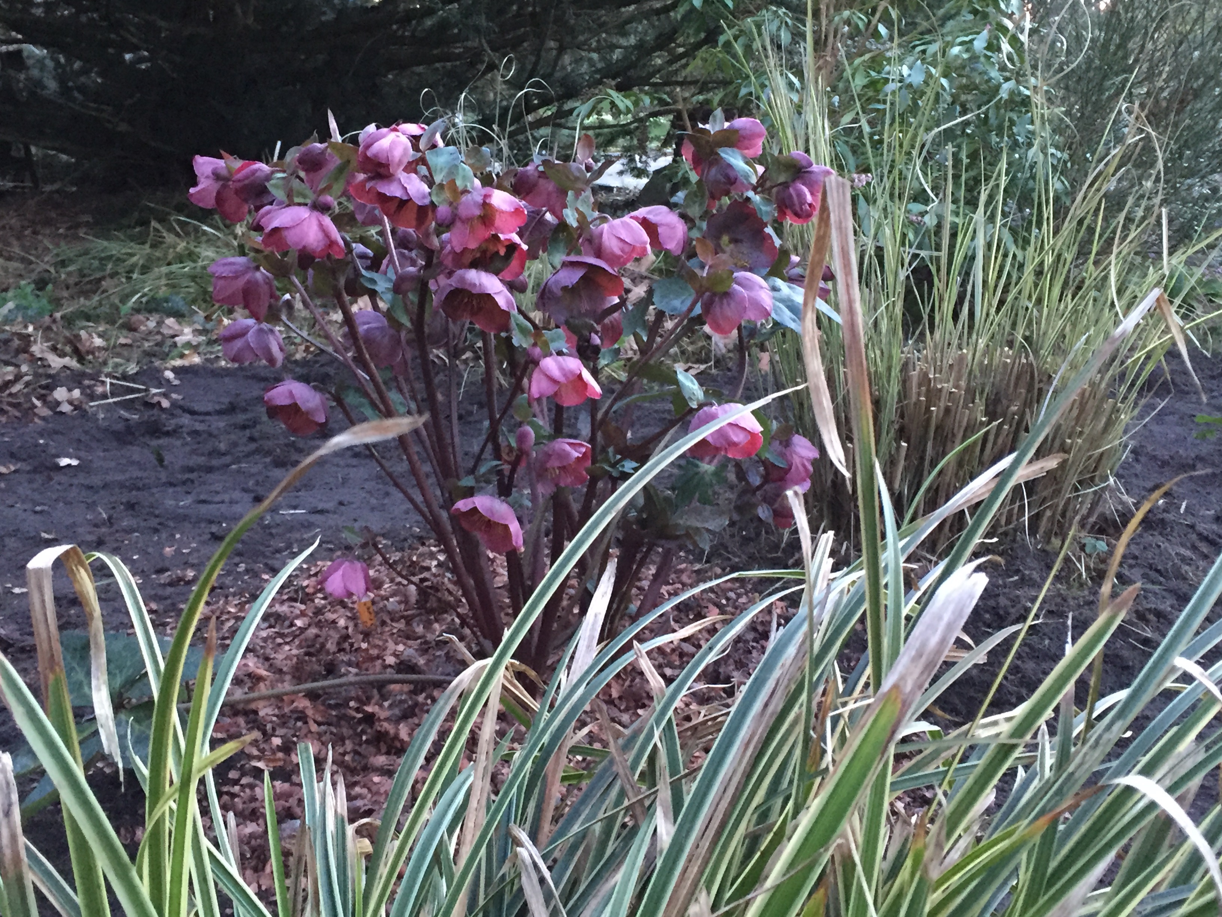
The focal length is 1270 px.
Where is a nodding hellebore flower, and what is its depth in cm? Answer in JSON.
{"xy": [787, 476], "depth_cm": 102.1}
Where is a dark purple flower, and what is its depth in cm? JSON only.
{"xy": [300, 231], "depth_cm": 81.4}
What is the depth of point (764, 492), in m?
1.035
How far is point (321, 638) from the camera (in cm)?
118.5
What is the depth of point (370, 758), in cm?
101.7
